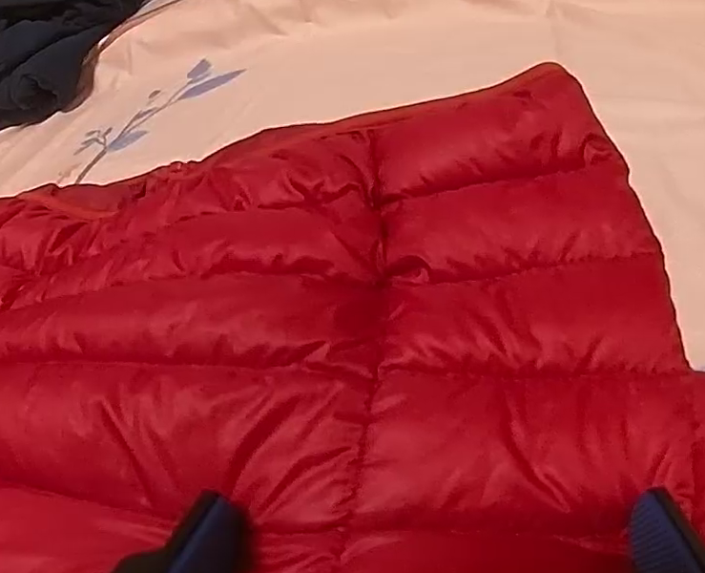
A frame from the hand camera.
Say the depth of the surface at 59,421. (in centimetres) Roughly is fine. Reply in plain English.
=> The camera is 12 centimetres from the surface at 59,421.
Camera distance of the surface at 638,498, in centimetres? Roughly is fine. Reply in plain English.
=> Estimated at 10 centimetres.
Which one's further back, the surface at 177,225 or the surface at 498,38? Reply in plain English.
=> The surface at 498,38.
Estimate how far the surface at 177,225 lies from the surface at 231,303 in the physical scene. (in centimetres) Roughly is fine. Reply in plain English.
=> That's roughly 6 centimetres.
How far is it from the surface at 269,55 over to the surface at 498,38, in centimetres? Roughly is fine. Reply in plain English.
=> roughly 23 centimetres
